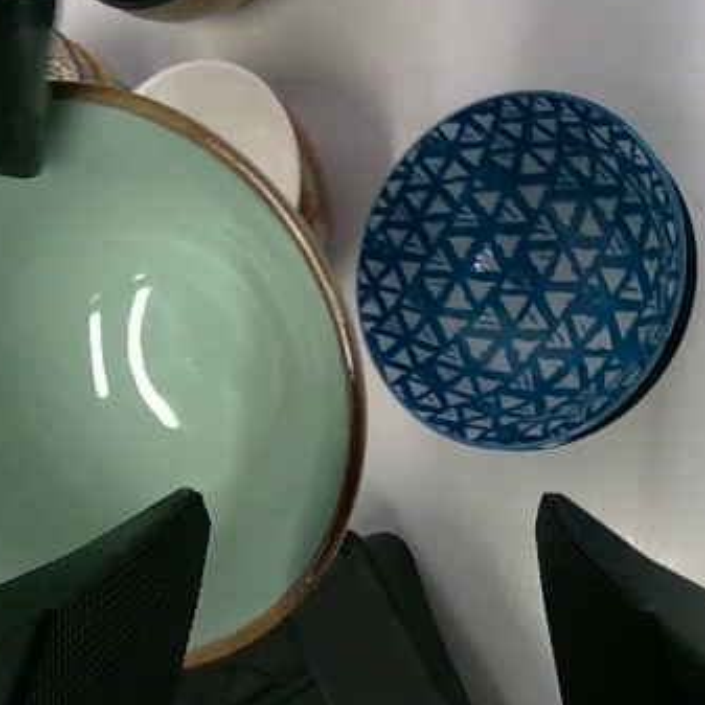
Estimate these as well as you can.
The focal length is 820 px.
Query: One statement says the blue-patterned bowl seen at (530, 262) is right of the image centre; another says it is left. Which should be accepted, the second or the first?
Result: the first
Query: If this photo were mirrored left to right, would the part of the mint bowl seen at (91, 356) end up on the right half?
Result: yes
